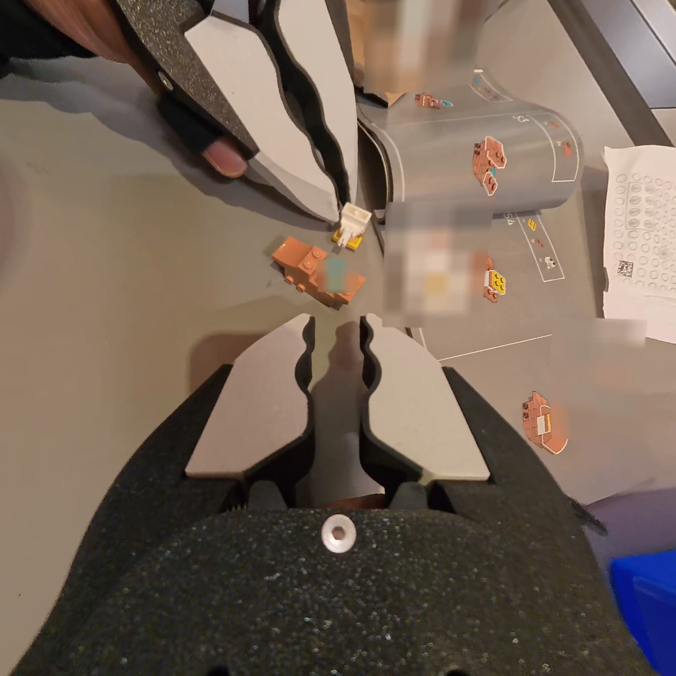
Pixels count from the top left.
(1) In terms of distance to the camera, which is greater: point column 39, row 454 or point column 528, row 164?
Solution: point column 528, row 164
(2) In terms of distance to the camera, which is greater: point column 295, row 438 or point column 34, row 412?
Solution: point column 34, row 412
(3) In terms of distance to the camera, which is greater: point column 62, row 507 or point column 657, row 80?
Solution: point column 657, row 80
(4) How far from the camera would you say point column 661, row 227 is? Give it in centimetres.
Solution: 20.9 centimeters
(5) Give the 3D distance separating point column 39, row 454 and point column 295, row 438. Give it in centimetres.
Solution: 13.2 centimeters
